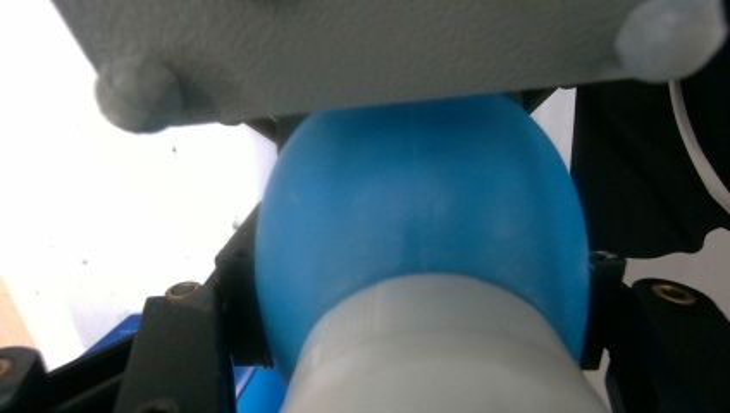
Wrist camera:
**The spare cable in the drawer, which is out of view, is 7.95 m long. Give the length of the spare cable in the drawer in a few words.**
7.95 m long

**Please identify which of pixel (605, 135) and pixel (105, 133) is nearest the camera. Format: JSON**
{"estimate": "pixel (105, 133)"}

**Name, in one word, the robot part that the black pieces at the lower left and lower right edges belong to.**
Gripper

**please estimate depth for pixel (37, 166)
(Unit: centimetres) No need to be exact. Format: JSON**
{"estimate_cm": 30}

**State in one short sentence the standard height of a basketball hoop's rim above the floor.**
A standard basketball rim is 10 feet (about 3.05 m) above the floor.

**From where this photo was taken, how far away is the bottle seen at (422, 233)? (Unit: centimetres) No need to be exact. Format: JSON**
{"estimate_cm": 6}

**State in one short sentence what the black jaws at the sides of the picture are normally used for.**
They are used for gripping and holding objects.

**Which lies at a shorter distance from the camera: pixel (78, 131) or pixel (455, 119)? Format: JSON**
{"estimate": "pixel (455, 119)"}

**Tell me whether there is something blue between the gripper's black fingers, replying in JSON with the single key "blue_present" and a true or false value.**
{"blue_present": true}

